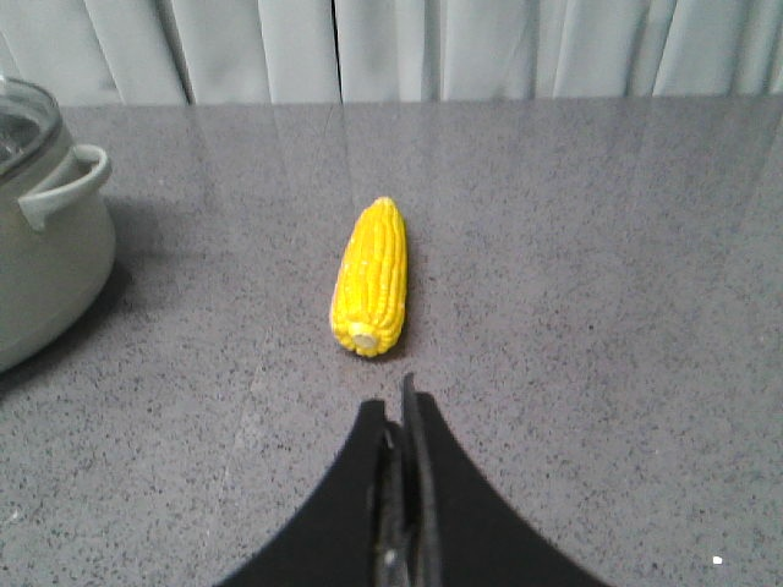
pos of the corn relative to cam, x right, y down, z forward, in millimetres
(-13, 14, 405)
